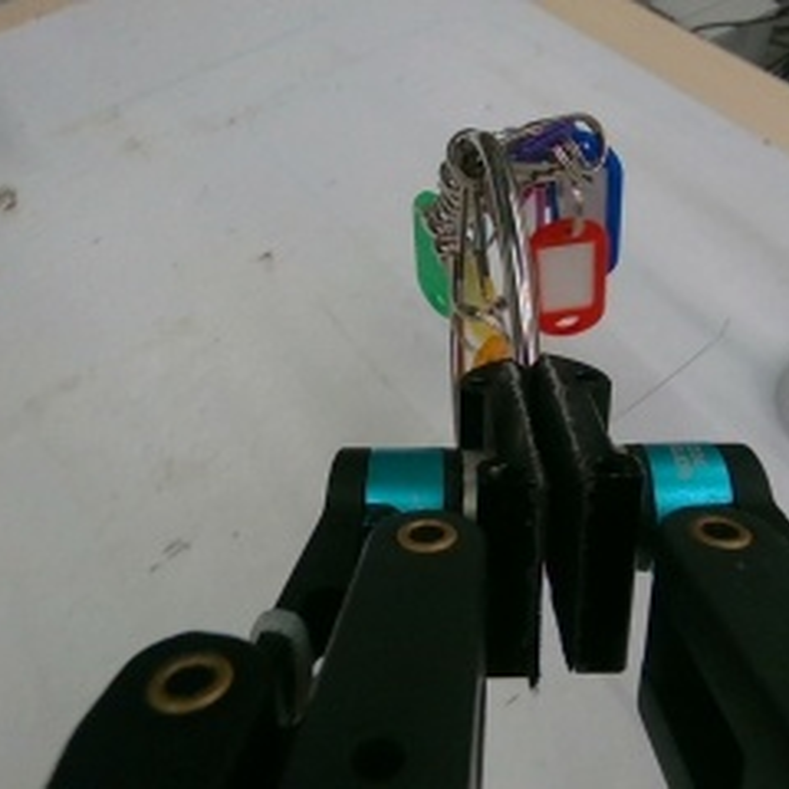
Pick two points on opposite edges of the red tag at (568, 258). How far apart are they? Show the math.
Physical span ≈ 3.1 cm
Endpoints: (568, 218), (568, 333)
Apparent span = 333 - 218 = 115 px
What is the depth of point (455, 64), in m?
0.420
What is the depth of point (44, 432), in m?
0.283
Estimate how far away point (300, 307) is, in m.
0.315
